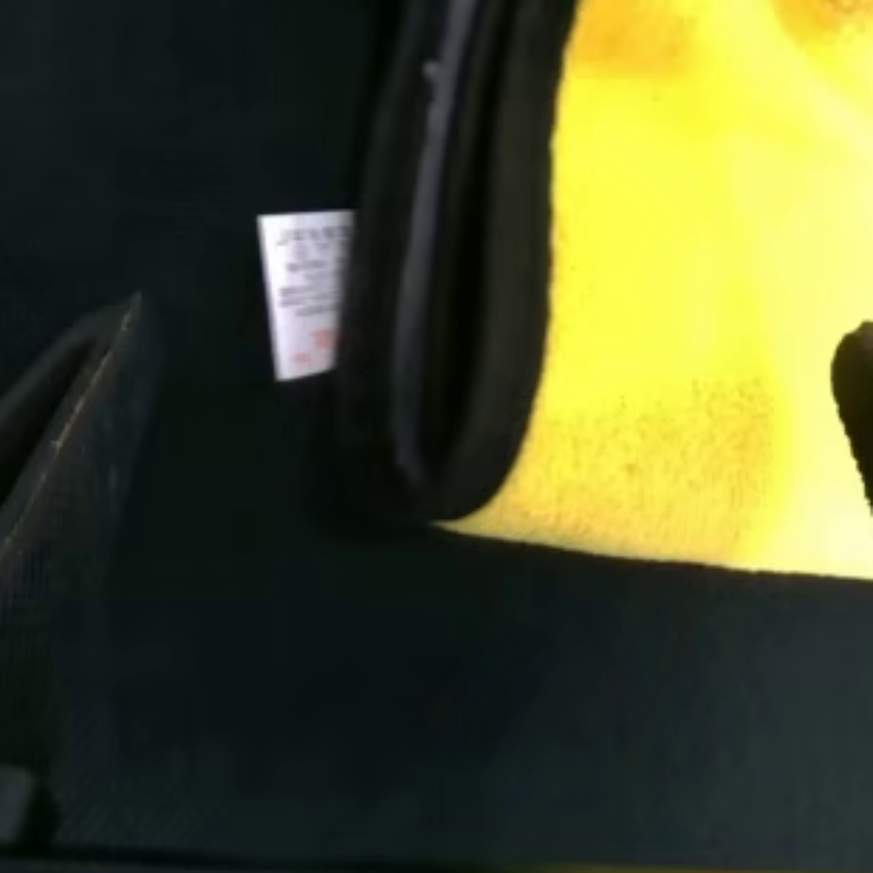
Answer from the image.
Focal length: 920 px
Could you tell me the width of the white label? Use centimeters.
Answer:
1.1 cm
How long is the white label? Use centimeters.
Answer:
2.5 cm
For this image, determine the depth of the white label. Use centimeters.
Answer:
14.0 cm
